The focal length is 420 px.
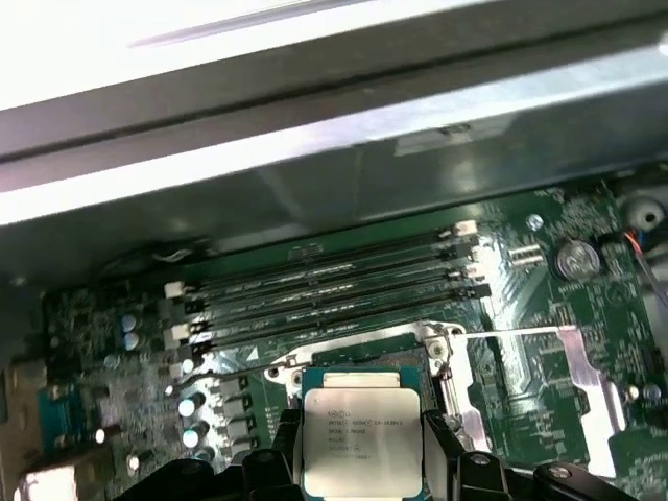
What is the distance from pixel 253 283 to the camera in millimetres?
212

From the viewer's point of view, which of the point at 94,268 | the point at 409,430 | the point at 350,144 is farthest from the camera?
the point at 94,268

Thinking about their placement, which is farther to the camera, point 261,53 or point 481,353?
point 481,353

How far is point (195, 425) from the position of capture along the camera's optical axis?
8.12 inches

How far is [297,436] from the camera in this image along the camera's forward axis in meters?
0.14

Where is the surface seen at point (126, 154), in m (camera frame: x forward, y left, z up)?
(0.066, 0.033, 0.016)

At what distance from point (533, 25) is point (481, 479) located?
9.7 centimetres

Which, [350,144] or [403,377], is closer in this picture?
[350,144]

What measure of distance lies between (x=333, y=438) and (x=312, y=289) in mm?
79

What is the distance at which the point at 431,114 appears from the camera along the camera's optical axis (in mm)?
65

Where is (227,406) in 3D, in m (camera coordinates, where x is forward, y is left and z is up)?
(0.202, 0.052, -0.074)

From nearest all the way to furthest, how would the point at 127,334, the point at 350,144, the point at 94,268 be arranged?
the point at 350,144 → the point at 94,268 → the point at 127,334

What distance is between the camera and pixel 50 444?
0.654 ft

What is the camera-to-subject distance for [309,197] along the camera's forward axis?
146mm

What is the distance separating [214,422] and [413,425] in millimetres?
109

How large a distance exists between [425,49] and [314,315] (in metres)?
0.16

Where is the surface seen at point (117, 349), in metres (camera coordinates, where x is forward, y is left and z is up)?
(0.214, 0.112, -0.048)

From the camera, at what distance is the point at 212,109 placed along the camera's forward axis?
6.6cm

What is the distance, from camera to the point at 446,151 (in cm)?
12.2

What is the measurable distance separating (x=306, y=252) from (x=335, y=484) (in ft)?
0.35

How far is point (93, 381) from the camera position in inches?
8.37

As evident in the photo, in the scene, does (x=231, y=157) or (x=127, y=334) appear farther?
(x=127, y=334)

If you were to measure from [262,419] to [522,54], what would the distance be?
7.65 inches
